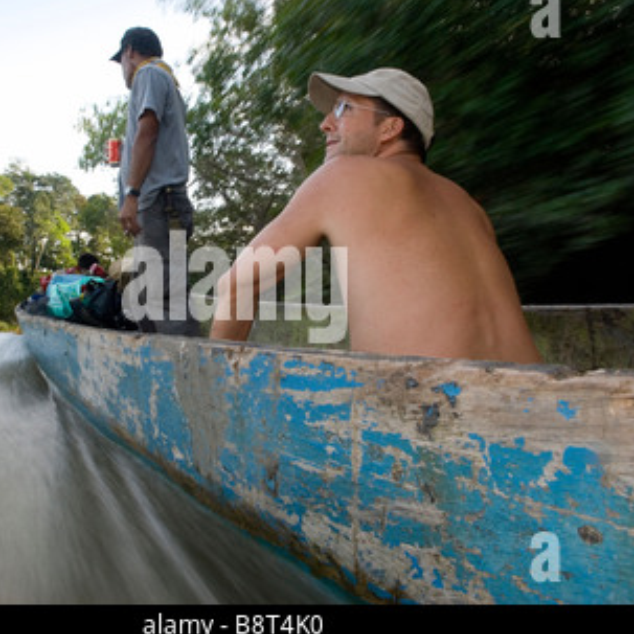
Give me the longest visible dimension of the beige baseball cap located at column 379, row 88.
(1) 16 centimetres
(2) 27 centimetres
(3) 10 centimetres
2
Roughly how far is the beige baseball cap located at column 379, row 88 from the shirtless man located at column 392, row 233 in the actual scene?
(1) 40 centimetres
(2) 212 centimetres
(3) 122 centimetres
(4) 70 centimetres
1
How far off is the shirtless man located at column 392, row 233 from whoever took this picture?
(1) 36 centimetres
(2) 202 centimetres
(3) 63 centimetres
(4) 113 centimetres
4
